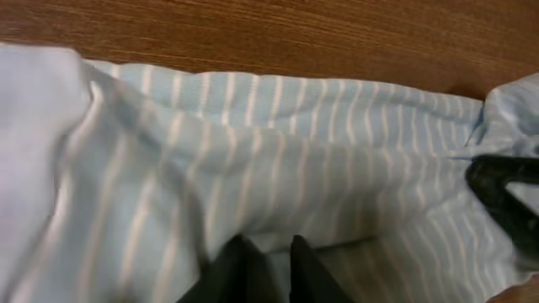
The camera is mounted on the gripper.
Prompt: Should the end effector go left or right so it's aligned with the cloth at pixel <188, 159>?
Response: Left

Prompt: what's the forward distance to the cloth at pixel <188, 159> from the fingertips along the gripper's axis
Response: 1.8 cm

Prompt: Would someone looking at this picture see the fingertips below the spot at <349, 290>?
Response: No

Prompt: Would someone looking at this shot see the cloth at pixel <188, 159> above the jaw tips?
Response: Yes

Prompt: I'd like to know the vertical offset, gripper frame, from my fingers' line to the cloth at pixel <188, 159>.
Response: Up by 2.6 cm

